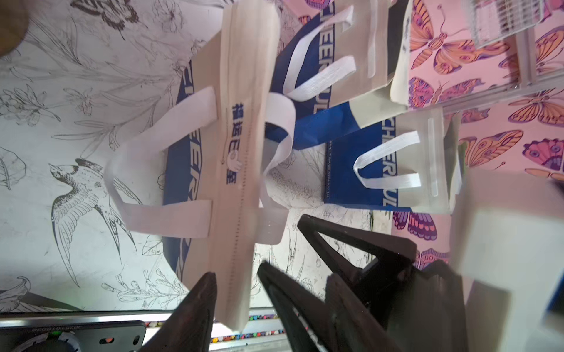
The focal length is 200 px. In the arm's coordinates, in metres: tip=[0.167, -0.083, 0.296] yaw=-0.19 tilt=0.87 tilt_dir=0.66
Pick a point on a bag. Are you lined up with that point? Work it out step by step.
Bag: at (235, 146)
Where the gripper would land if it went straight down: (231, 263)
Offset right in the image ≈ 0.000 m
Offset up in the image ≈ 0.073 m
Image right, in the arm's axes = (cos(yaw), sin(yaw)) = (cos(-0.19), sin(-0.19)) = (0.982, -0.189)
Image up, in the arm's axes = (-sin(yaw), cos(yaw)) = (0.189, 0.982)
Move = offset right · image right + offset up · image up = 0.000 · (0.982, -0.189) + 0.073 · (0.189, 0.982) = (0.014, 0.072) m
Goal = tip + move = (0.167, -0.083) + (0.014, 0.072) = (0.181, -0.011) m
Distance to move = √(0.014² + 0.072²) = 0.073 m
Lined up (within 0.02 m)? 0.073 ≥ 0.02, so no
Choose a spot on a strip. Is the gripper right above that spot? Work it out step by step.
Strip: at (236, 188)
Where the gripper would land if it went straight down: (231, 263)
Offset right in the image ≈ 0.000 m
Offset up in the image ≈ 0.046 m
Image right, in the arm's axes = (cos(yaw), sin(yaw)) = (cos(-0.19), sin(-0.19)) = (0.982, -0.189)
Image up, in the arm's axes = (-sin(yaw), cos(yaw)) = (0.189, 0.982)
Move = offset right · image right + offset up · image up = 0.000 · (0.982, -0.189) + 0.046 · (0.189, 0.982) = (0.009, 0.045) m
Goal = tip + move = (0.167, -0.083) + (0.009, 0.045) = (0.176, -0.038) m
Distance to move = √(0.009² + 0.045²) = 0.046 m
Lined up (within 0.02 m)? 0.046 ≥ 0.02, so no
